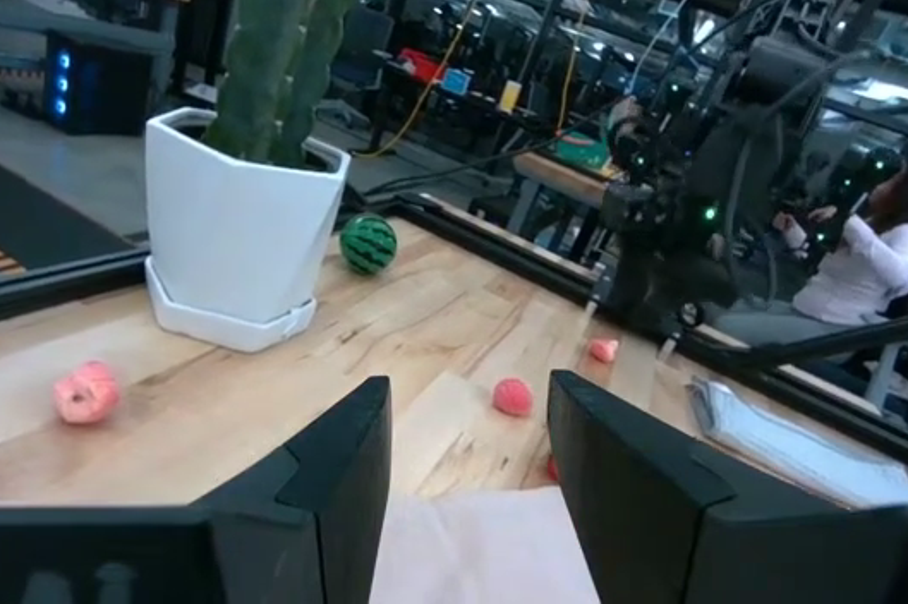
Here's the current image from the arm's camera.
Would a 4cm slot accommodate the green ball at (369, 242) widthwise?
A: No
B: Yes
A: No

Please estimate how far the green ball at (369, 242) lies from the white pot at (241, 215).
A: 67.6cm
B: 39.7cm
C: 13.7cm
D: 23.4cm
D: 23.4cm

